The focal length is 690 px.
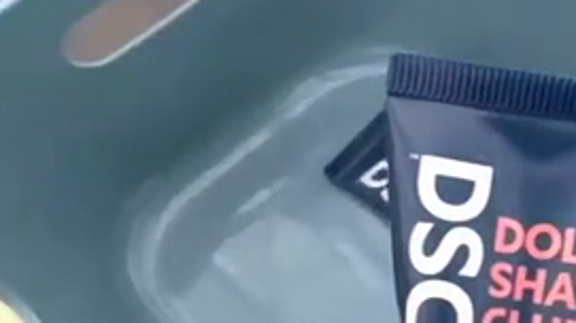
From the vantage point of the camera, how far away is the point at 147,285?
25.5 cm

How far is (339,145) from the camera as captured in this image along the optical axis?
0.259 meters

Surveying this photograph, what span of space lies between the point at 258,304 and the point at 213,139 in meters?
0.066

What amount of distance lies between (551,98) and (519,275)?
0.074 ft

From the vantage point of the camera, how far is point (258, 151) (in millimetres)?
265

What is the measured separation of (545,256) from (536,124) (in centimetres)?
1.7

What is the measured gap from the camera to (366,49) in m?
0.271

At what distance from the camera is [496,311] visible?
82 mm

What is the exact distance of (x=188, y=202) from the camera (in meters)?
0.263

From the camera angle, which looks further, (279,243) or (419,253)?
(279,243)

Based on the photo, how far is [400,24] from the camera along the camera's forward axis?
26.2 centimetres

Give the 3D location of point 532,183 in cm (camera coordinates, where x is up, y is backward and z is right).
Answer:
(-0.3, -8.1, 3.1)

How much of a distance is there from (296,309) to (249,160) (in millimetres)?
60

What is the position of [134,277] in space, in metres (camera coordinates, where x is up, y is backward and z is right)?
(-0.043, -0.257, -0.054)

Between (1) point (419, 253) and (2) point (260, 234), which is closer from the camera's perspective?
(1) point (419, 253)

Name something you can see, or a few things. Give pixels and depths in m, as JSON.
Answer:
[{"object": "dark blue tube", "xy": [536, 319], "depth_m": 0.080}]

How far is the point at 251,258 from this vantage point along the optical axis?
0.820 ft
